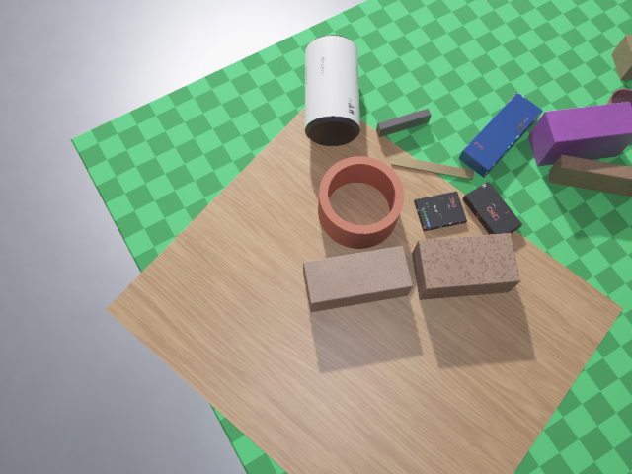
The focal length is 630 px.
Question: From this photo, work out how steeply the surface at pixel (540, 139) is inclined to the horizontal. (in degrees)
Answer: 90

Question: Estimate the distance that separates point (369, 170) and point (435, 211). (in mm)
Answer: 94

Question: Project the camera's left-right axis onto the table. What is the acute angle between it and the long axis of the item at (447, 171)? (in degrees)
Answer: 11

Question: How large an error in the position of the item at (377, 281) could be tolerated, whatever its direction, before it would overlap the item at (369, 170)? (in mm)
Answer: 17

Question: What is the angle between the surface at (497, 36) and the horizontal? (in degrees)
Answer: 0

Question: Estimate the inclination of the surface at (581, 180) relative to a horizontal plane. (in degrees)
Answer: 90

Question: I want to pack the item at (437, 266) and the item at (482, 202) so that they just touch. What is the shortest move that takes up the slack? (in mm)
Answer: 5

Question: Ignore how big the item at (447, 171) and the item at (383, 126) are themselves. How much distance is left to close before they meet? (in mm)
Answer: 29

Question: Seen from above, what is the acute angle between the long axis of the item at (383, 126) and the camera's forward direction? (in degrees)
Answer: 66

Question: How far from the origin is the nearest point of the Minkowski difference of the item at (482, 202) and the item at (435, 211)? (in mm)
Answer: 5

